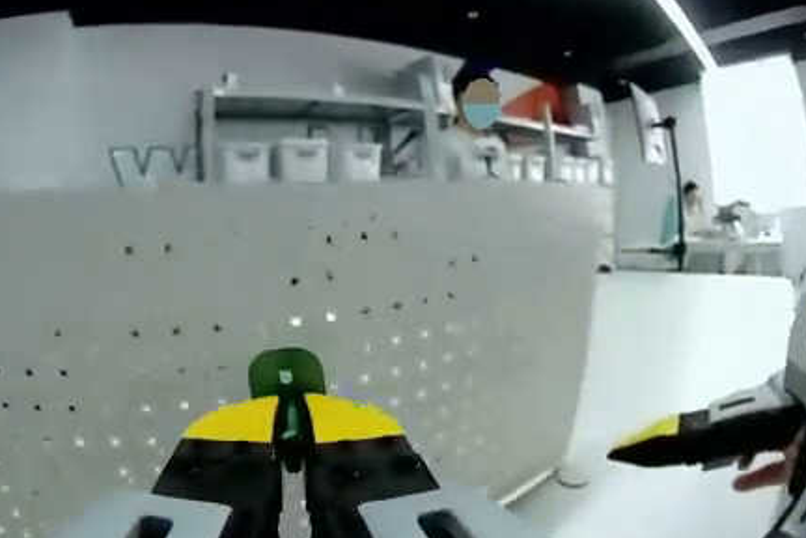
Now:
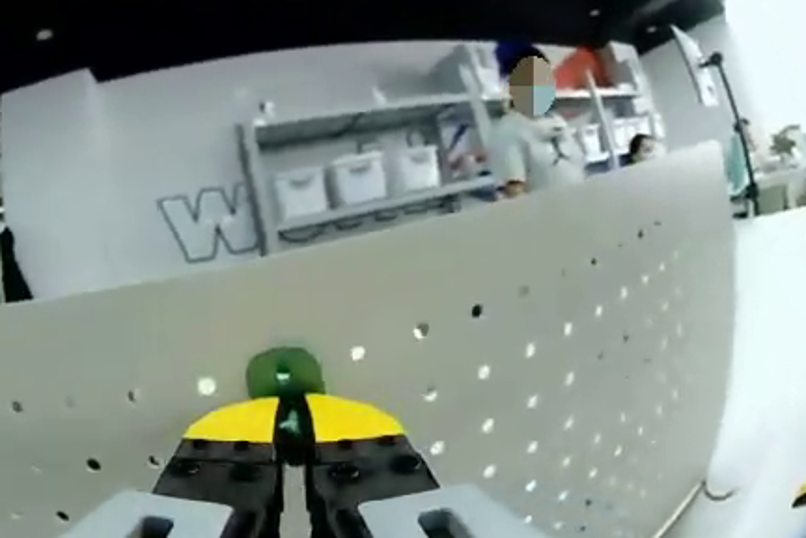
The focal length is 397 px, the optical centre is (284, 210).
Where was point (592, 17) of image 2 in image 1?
[564, 57]
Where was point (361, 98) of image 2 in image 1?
[321, 87]
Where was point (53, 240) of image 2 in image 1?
[4, 172]
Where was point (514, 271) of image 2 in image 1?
[353, 220]
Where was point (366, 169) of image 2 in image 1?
[312, 154]
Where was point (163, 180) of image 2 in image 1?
[119, 129]
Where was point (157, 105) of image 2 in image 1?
[126, 58]
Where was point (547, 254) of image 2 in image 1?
[380, 216]
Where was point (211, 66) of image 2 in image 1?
[185, 30]
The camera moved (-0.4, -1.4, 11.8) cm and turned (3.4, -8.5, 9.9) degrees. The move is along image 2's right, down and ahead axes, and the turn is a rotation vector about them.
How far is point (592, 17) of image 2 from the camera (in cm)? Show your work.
In image 1: (564, 57)
Lens distortion: too large to triangulate
Depth by eye: about 273.9 cm
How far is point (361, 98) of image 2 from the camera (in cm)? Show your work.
In image 1: (321, 87)
Lens distortion: small
With the camera's turn undone = (321, 87) rotated by (-3.4, 8.5, -9.9) degrees = (360, 100)
Parallax in y = 100 - 98 = 2 px, too small to triangulate
Depth by eye: about 284.9 cm
